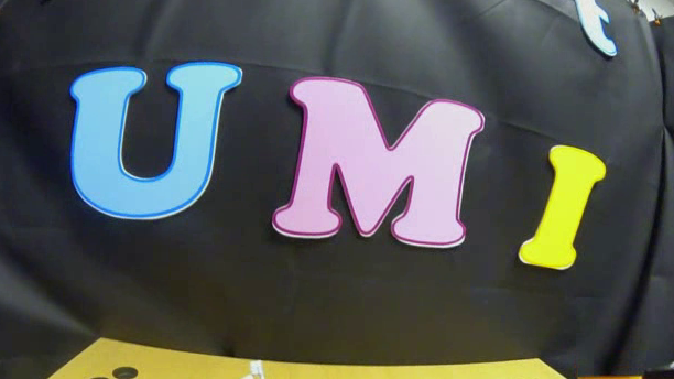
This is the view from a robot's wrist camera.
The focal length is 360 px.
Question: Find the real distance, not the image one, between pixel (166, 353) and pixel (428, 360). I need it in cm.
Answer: Just about 54.1 cm.

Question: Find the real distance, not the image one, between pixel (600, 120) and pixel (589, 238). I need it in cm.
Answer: Just about 32.1 cm.

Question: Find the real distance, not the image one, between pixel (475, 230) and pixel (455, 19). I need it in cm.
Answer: Just about 49.2 cm.

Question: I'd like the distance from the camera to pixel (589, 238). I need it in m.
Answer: Roughly 0.644 m.

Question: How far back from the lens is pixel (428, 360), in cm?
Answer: Estimated at 61.6 cm.

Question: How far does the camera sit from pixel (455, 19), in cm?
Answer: About 62.2 cm.

